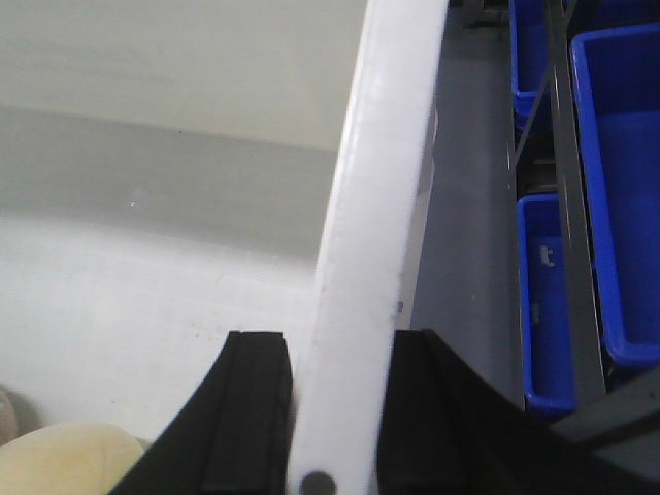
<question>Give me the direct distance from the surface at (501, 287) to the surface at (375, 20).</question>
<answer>The surface at (375, 20) lies at a distance from the surface at (501, 287) of about 1284 millimetres.</answer>
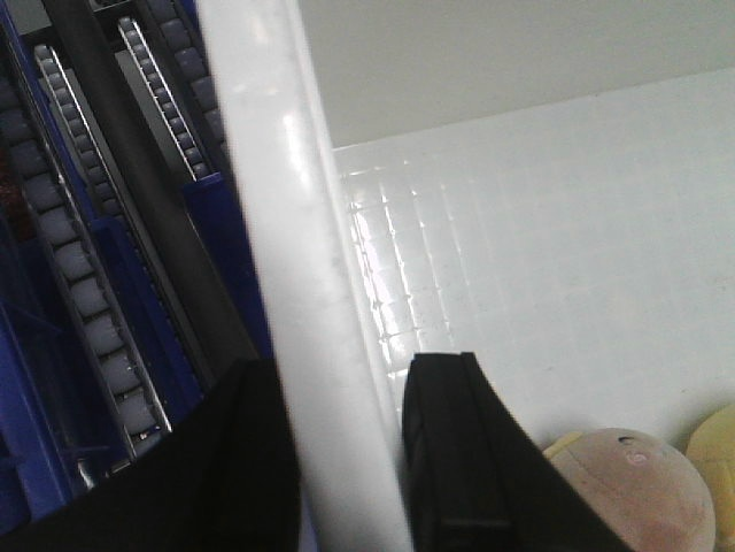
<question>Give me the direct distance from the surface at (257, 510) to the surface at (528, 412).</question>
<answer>The surface at (528, 412) lies at a distance from the surface at (257, 510) of about 269 millimetres.</answer>
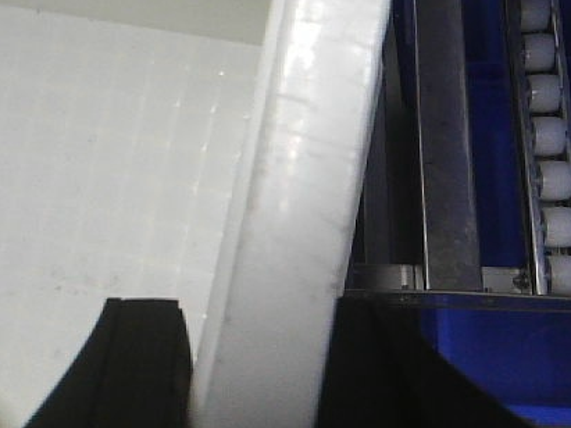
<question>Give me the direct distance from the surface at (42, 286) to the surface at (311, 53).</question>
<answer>The surface at (311, 53) lies at a distance from the surface at (42, 286) of about 263 millimetres.</answer>
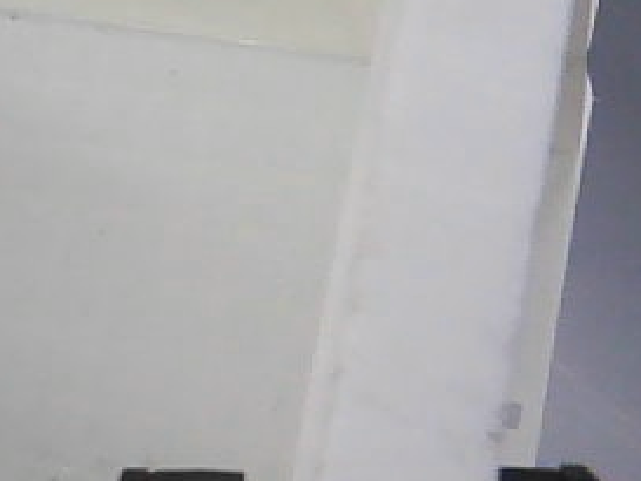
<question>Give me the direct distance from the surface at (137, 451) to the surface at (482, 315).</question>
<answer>The surface at (482, 315) lies at a distance from the surface at (137, 451) of about 237 millimetres.</answer>
